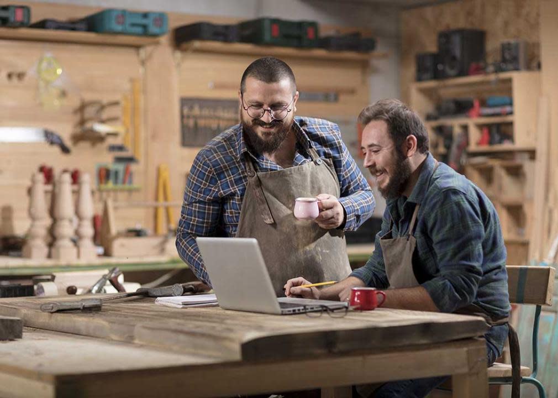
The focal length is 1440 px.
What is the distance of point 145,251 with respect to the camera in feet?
31.3

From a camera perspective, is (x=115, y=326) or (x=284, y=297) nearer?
(x=115, y=326)

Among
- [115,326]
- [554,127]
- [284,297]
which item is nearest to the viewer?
[115,326]

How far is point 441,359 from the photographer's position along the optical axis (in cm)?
394

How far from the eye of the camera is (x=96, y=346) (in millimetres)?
3986

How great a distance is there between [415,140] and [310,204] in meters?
0.69

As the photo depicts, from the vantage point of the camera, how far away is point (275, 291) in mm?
5557

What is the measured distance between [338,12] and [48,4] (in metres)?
2.89

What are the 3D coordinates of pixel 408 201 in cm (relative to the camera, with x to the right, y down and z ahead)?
(42, 1, 467)

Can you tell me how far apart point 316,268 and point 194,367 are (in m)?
2.16

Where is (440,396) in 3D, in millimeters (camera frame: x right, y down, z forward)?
(739, 900, 6580)

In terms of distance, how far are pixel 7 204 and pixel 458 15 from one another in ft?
13.6

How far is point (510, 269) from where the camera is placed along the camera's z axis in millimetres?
5379

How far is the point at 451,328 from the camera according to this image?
3912 mm

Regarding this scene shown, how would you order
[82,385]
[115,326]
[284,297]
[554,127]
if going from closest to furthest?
1. [82,385]
2. [115,326]
3. [284,297]
4. [554,127]

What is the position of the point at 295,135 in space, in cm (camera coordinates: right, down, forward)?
(7, -26, 581)

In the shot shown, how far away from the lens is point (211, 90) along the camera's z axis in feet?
36.5

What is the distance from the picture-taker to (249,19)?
11.3m

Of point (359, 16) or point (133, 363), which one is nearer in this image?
point (133, 363)

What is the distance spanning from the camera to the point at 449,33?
11349mm

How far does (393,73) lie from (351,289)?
8325mm

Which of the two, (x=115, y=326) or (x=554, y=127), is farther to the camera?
(x=554, y=127)

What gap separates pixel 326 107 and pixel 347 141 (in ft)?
1.09
